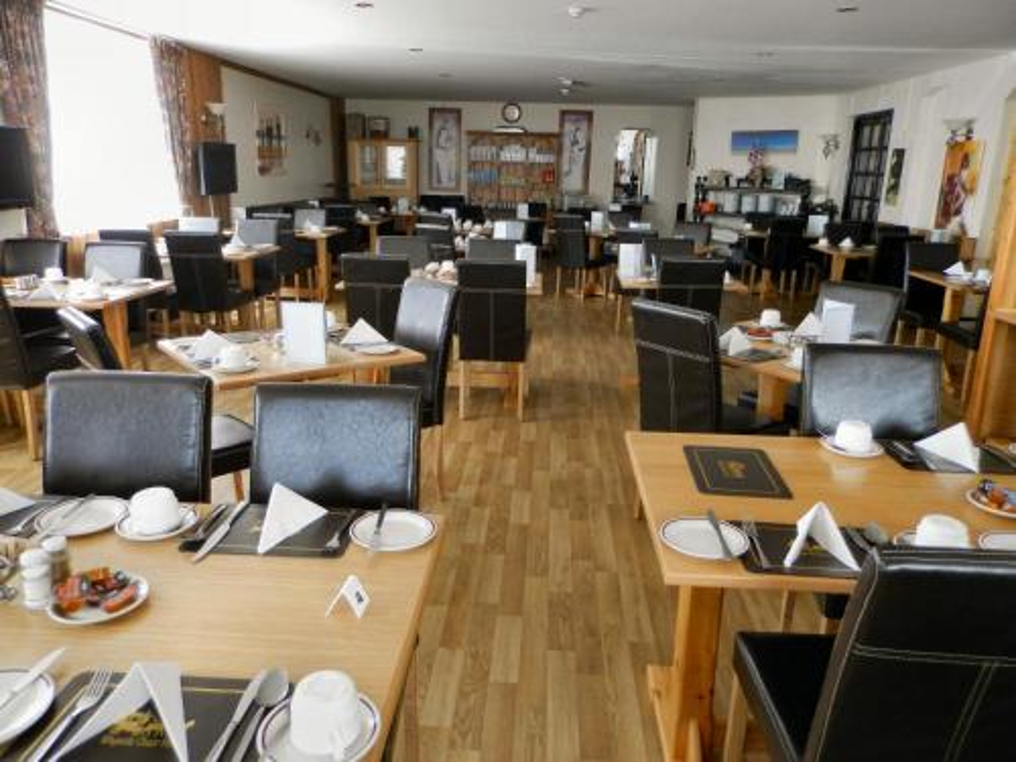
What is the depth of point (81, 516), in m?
1.57
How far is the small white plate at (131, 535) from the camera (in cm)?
152.8
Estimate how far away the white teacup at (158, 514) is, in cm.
151.6
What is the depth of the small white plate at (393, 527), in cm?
153.5
